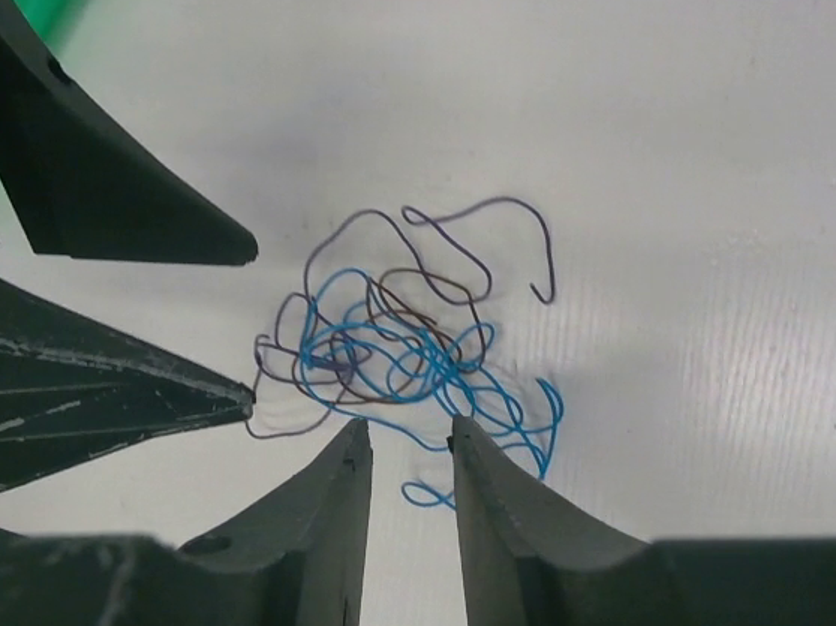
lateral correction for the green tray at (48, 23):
left
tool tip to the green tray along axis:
326 mm
